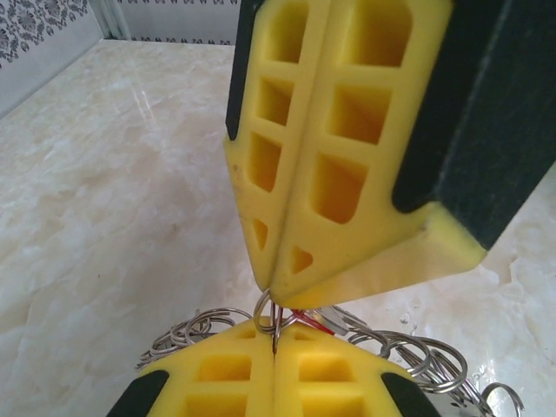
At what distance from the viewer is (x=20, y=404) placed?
0.24 metres

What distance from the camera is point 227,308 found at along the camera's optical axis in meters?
0.27

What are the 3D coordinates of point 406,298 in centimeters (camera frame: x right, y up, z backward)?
(10.5, -6.8, -26.6)

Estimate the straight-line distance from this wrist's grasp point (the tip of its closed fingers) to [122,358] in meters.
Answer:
0.21

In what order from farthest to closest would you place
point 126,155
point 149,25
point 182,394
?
point 149,25, point 126,155, point 182,394

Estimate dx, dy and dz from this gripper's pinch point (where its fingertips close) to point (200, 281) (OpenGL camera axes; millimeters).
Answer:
(-62, -25, -198)

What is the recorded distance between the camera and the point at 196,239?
1.049 ft

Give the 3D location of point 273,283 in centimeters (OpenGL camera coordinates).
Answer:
(0.0, -1.5, -6.9)

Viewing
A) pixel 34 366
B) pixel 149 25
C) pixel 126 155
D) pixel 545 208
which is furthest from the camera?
pixel 149 25

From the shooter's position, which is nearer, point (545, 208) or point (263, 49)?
point (263, 49)

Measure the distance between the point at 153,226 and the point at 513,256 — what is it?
323 mm

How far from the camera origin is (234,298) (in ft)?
0.91

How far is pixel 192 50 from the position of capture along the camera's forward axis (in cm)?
57.8

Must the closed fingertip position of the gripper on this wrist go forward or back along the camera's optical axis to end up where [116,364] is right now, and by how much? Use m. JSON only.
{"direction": "forward", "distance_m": 0.158}

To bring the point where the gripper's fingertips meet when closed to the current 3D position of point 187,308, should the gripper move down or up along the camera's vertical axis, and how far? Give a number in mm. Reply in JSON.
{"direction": "down", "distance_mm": 44}

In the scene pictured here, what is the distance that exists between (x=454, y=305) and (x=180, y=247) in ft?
0.77

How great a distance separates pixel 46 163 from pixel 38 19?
1.037 ft

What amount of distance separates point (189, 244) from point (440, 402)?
228 millimetres

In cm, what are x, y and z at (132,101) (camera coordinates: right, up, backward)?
(-20.1, 15.9, -48.9)

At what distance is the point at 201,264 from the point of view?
30.2 cm

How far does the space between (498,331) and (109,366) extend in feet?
0.94

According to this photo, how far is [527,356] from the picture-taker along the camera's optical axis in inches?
9.14

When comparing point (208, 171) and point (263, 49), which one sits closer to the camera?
point (263, 49)

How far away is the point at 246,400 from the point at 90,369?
24.7 centimetres

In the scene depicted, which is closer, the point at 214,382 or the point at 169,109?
the point at 214,382

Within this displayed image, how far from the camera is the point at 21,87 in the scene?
539mm

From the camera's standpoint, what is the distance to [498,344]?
0.24 meters
